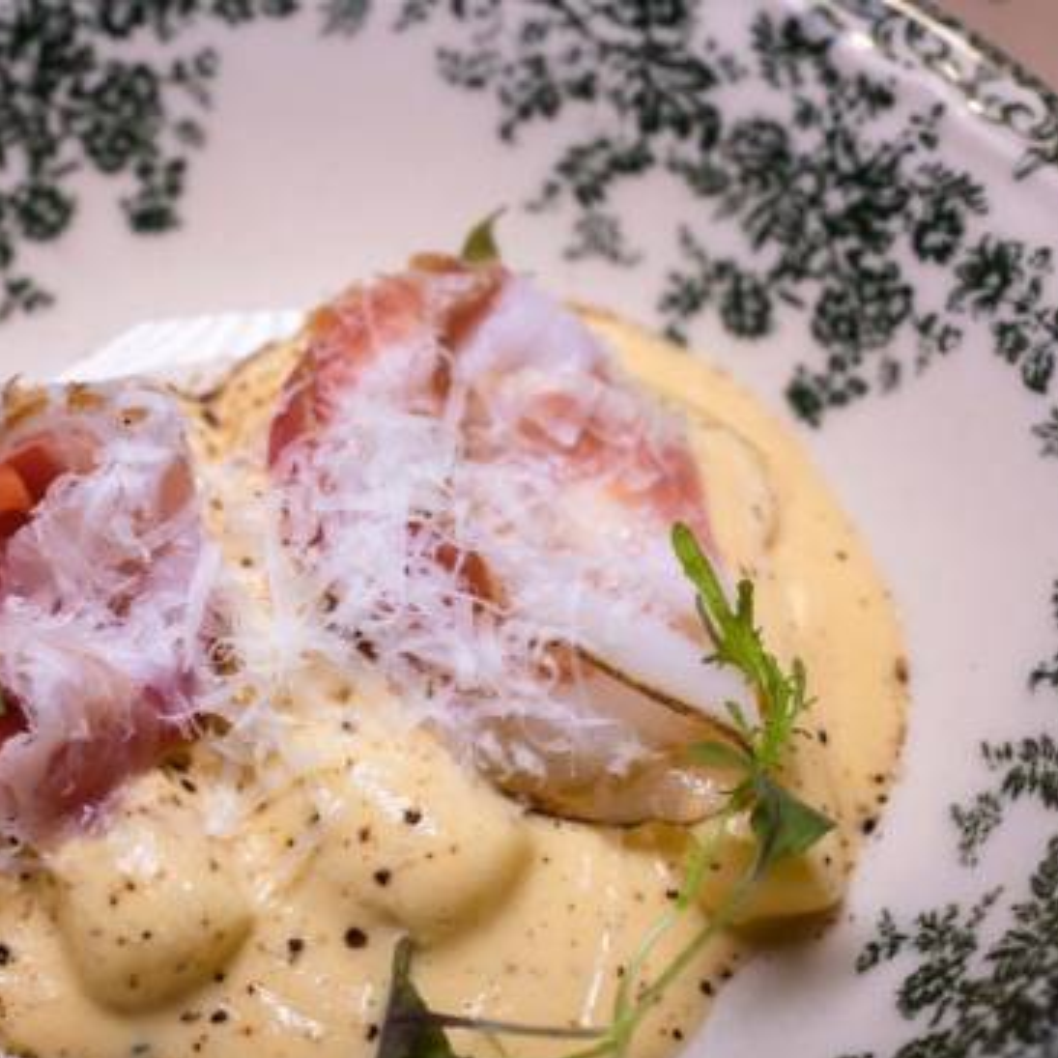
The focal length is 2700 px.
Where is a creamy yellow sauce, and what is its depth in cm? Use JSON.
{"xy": [363, 836], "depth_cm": 28.3}
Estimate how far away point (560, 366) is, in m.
0.313
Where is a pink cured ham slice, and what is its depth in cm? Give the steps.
Pixel: (505, 534)
Opposite edges: (360, 285), (668, 818)
Span in the image = sqrt((668 - 360)**2 + (818 - 285)**2) = 616 px
Real span ~ 6.8 cm
Depth = focal length * real span / span in the image = 2700 * 6.8 / 616 = 29.8 cm
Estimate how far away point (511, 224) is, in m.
0.343
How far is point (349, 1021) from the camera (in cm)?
27.9
